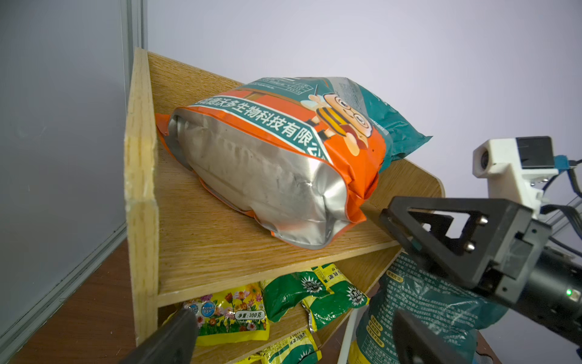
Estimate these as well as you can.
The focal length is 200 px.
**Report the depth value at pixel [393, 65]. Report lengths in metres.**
0.472

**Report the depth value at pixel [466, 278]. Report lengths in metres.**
0.148

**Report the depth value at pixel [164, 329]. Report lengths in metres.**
0.075

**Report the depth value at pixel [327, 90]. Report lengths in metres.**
0.199

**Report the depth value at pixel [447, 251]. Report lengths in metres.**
0.160

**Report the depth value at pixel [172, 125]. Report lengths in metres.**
0.163

